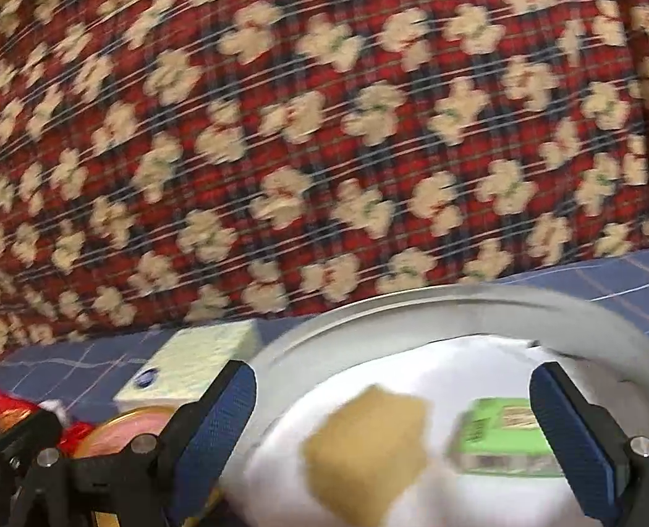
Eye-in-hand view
In terms of depth, which comes first from the camera: the yellow sponge at [366, 456] or the spot at [355, 164]?
yellow sponge at [366, 456]
The spot at [268, 227] and the green packet at [502, 438]: which one is nearer to the camera?
green packet at [502, 438]
At what distance from the camera does the spot at [601, 233] appear? (in inches) Just the number.
17.1
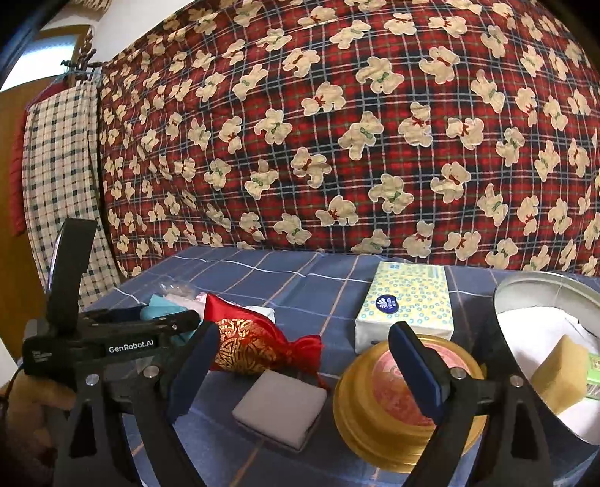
In terms of depth, which comes first from the camera: the blue checked bench at [286, 278] or the red pouch at [255, 349]?
red pouch
The spot at [232, 326] and the grey foam block at [280, 406]: which one is nearer to the camera?
grey foam block at [280, 406]
At what distance from the camera does the spot at [179, 108] appear? (in inches) Just the number.
17.3
